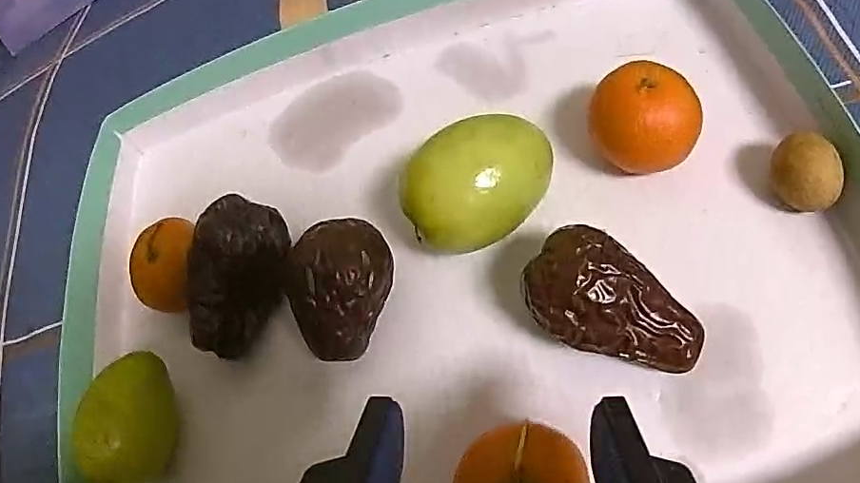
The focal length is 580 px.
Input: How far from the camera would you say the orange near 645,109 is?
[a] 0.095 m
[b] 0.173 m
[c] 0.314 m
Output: [b]
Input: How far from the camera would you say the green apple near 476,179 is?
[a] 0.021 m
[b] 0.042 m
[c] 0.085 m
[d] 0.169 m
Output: [d]
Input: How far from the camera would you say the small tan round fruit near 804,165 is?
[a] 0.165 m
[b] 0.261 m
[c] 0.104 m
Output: [a]
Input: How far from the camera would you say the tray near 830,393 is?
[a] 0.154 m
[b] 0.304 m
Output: [a]
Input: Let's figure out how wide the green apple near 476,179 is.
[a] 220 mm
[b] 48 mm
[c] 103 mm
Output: [b]
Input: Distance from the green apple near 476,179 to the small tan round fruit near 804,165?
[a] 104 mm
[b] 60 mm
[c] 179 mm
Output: [a]
